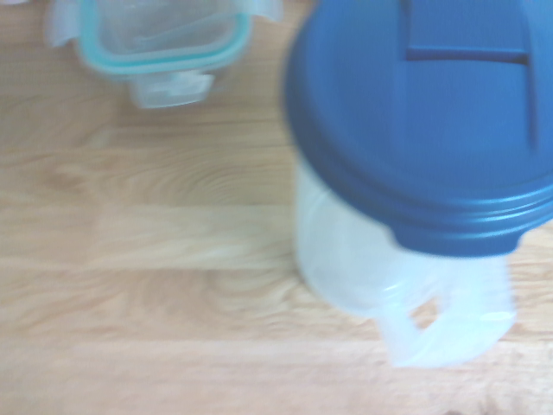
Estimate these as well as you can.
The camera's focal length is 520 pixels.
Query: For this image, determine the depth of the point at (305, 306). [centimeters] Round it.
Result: 40 cm
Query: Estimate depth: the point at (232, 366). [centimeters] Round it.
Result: 38 cm
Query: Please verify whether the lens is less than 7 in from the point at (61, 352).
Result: No
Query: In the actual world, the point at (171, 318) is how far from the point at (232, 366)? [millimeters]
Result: 58 mm
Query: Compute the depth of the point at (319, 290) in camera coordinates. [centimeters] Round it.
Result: 40 cm
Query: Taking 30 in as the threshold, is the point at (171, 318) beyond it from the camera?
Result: No
